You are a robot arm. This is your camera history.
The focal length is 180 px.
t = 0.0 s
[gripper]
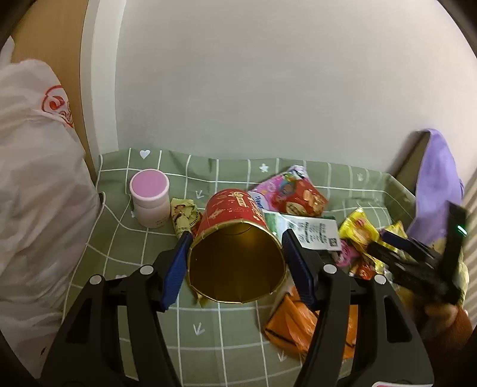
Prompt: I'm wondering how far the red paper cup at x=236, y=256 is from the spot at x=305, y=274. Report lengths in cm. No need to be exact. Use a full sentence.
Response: The distance separating the spot at x=305, y=274 and the red paper cup at x=236, y=256 is roughly 8 centimeters.

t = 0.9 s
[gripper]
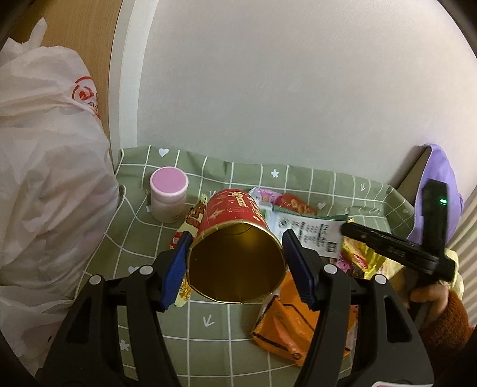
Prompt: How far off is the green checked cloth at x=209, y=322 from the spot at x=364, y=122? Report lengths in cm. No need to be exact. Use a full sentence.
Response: The real-world distance between the spot at x=364, y=122 and the green checked cloth at x=209, y=322 is approximately 38 centimeters.

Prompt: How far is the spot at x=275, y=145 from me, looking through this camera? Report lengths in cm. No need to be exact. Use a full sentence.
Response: The image puts the spot at x=275, y=145 at a depth of 28 centimeters.

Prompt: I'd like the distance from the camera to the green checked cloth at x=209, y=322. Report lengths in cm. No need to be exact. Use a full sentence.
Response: From the viewpoint of this photo, the green checked cloth at x=209, y=322 is 17 centimeters away.

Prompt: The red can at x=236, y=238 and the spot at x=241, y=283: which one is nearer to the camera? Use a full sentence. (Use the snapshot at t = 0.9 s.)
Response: In the comparison between the red can at x=236, y=238 and the spot at x=241, y=283, the closer to the camera is the spot at x=241, y=283.

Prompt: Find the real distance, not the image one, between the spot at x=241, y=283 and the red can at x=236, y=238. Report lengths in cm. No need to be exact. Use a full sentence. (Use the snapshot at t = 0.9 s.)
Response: As the crow flies, the spot at x=241, y=283 to the red can at x=236, y=238 is 4 centimeters.

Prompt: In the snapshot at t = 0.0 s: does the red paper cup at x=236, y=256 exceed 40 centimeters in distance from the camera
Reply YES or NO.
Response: NO

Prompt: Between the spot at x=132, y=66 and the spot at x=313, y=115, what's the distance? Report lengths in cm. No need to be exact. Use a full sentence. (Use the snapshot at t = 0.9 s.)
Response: The spot at x=132, y=66 and the spot at x=313, y=115 sit about 26 centimeters from each other.

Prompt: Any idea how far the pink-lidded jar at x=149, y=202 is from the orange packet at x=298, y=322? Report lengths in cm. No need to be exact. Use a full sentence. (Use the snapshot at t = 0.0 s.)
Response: The Euclidean distance from the pink-lidded jar at x=149, y=202 to the orange packet at x=298, y=322 measures 21 centimeters.

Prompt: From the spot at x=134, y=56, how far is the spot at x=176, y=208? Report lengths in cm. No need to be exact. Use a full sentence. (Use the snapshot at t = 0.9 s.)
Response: The spot at x=134, y=56 and the spot at x=176, y=208 sit about 21 centimeters from each other.

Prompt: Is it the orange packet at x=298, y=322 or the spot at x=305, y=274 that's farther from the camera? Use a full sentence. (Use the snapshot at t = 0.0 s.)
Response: Seen from the camera, of the orange packet at x=298, y=322 and the spot at x=305, y=274 the further one is the orange packet at x=298, y=322.

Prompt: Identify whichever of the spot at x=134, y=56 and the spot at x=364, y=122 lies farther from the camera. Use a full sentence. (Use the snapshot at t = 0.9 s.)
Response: Seen from the camera, of the spot at x=134, y=56 and the spot at x=364, y=122 the further one is the spot at x=364, y=122.

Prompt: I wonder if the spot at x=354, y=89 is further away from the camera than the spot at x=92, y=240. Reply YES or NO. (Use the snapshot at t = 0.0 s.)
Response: YES

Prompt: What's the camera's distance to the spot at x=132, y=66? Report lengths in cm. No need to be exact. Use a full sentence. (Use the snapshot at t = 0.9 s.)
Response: The spot at x=132, y=66 sits 15 centimeters from the camera.

